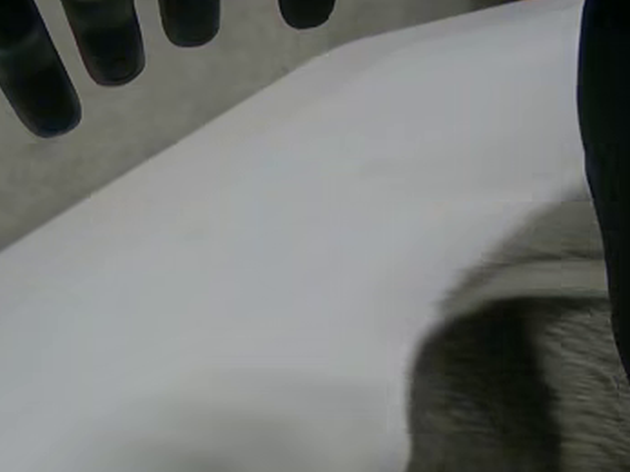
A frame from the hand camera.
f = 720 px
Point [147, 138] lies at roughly 74.1 centimeters from the camera.
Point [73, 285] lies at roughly 48.0 centimeters from the camera.
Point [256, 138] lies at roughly 65.6 centimeters from the camera.
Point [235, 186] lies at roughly 54.9 centimeters from the camera.
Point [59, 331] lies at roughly 42.0 centimeters from the camera.
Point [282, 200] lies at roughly 48.1 centimeters from the camera.
